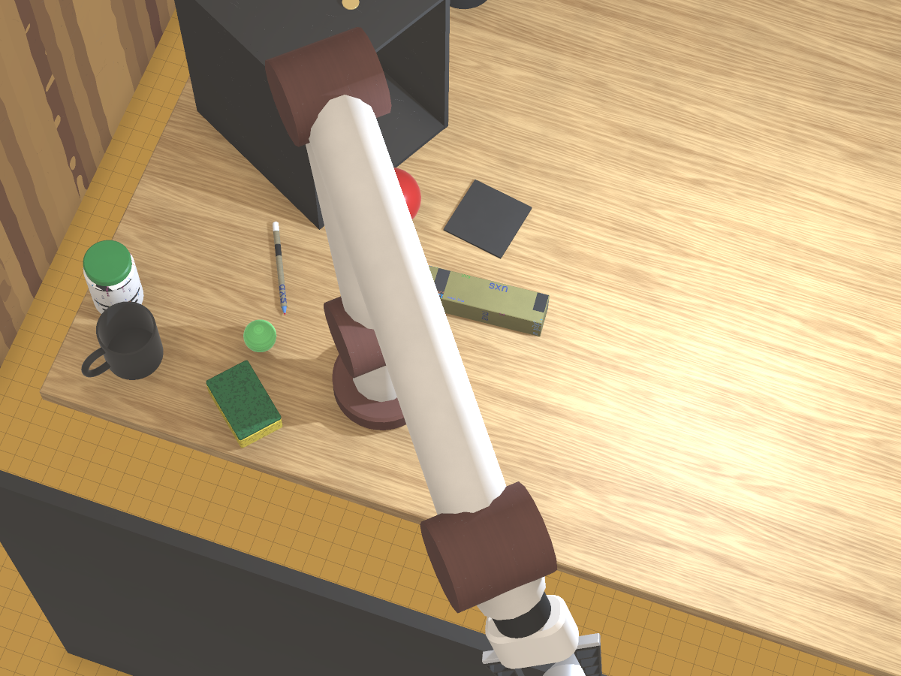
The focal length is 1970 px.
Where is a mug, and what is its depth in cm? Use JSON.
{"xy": [126, 342], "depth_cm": 260.5}
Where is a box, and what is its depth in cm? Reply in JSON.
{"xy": [490, 301], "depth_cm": 259.2}
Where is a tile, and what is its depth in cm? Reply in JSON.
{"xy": [487, 218], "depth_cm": 268.7}
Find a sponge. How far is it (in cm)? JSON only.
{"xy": [244, 403], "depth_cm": 253.7}
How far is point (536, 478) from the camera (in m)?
2.533
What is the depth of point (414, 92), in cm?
274.8
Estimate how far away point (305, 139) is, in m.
2.101
